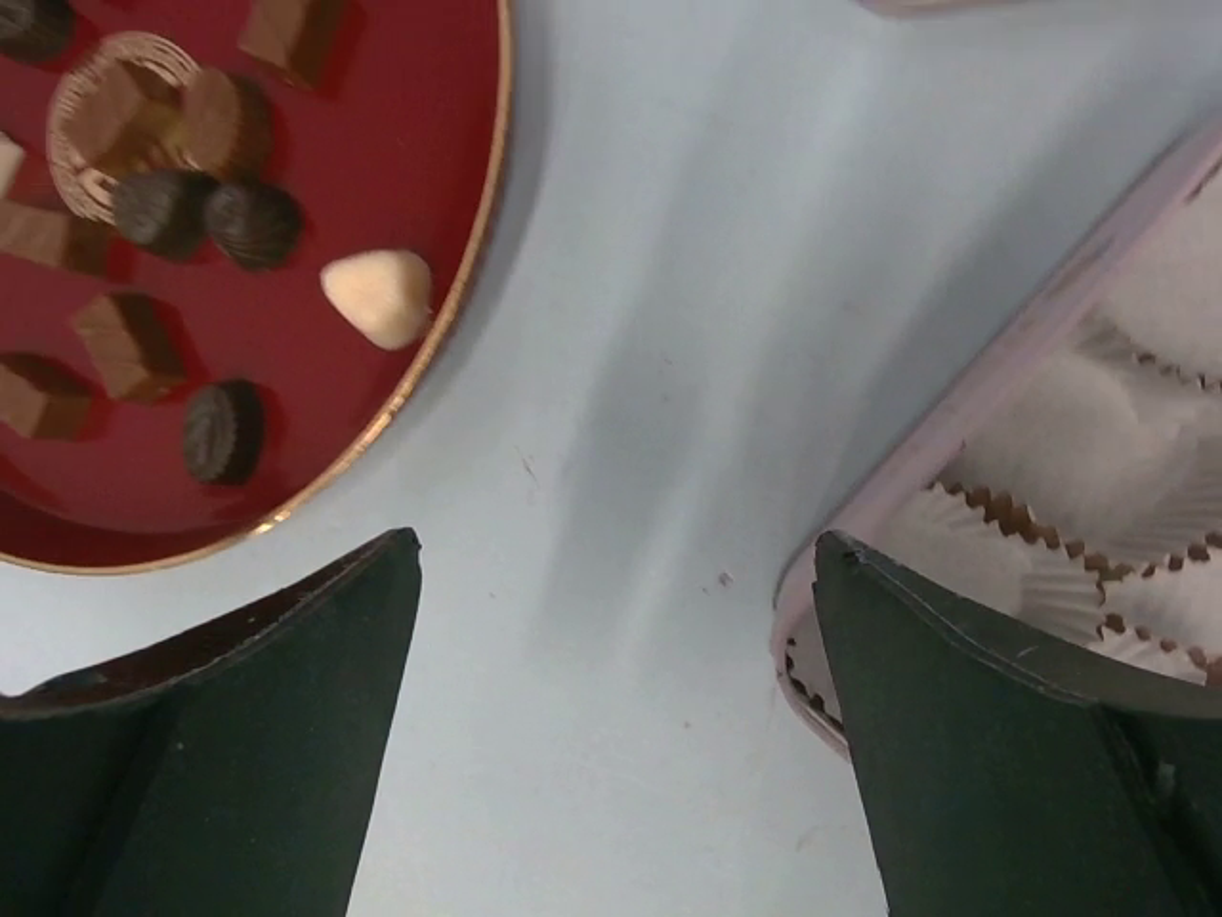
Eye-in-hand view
Length of the chocolate near column 128, row 344 (longest side)? In centimeters, please. Format: JSON
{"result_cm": 3.8}
how far between the red plate near column 388, row 153 and the chocolate near column 128, row 344
In centimeters, please. Format: JSON
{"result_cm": 10.9}
Work out how far the chocolate near column 128, row 344 is from the camera's viewpoint. In centimeters, please. Format: JSON
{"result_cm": 24.9}
